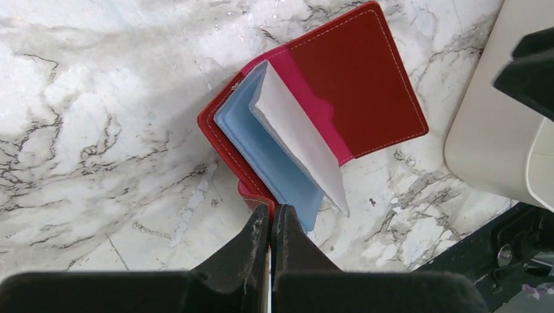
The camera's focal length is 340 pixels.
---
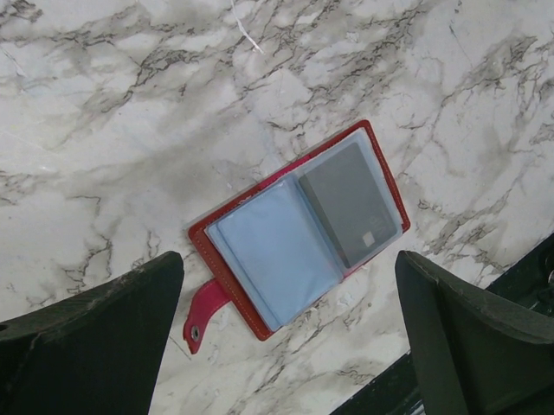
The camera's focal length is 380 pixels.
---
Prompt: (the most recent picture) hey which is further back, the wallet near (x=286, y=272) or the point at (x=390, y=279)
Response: point at (x=390, y=279)

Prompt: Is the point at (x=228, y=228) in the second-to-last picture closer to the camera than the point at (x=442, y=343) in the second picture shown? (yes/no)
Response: no

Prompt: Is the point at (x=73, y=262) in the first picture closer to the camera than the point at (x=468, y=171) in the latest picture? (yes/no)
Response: yes

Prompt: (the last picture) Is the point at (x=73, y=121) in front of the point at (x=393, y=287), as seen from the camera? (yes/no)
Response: yes

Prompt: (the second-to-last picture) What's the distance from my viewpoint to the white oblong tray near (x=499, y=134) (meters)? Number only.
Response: 0.270

